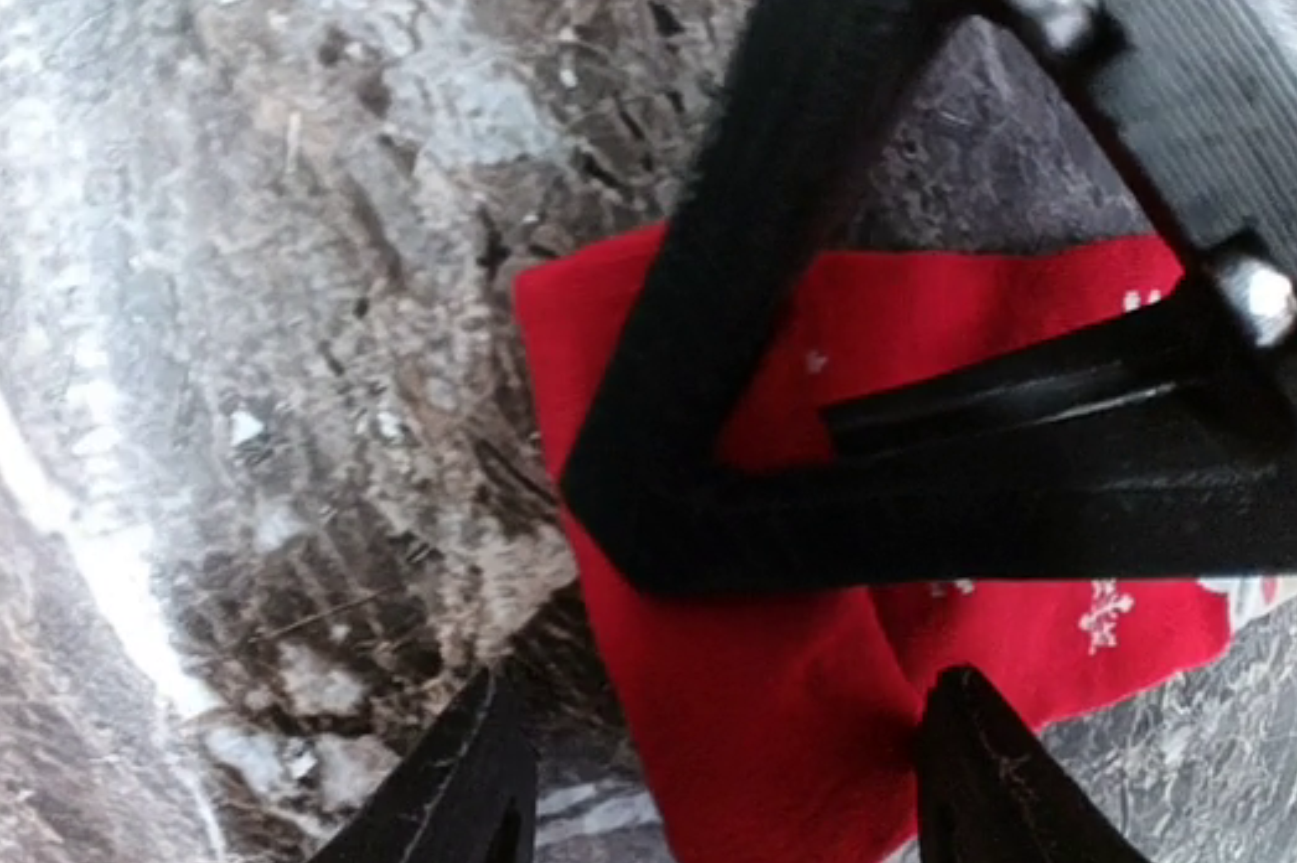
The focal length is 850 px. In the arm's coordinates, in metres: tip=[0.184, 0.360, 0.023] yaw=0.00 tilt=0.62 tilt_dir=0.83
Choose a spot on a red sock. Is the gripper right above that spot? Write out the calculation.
Red sock: at (774, 708)
Spot straight below the gripper: (723, 755)
Error right in the image ≈ 0.003 m
Error up in the image ≈ 0.009 m
Image right, in the arm's axes = (cos(yaw), sin(yaw)) = (cos(0.00), sin(0.00)) = (1.000, 0.000)
Image up, in the arm's axes = (-sin(yaw), cos(yaw)) = (0.000, 1.000)
Move = error right × image right + error up × image up = 0.003 × (1.000, 0.000) + 0.009 × (0.000, 1.000) = (0.003, 0.009) m
Goal = tip + move = (0.184, 0.360) + (0.003, 0.009) = (0.187, 0.369) m
Distance to move = √(0.003² + 0.009²) = 0.009 m
Lined up (within 0.02 m)? 0.009 < 0.02, so yes
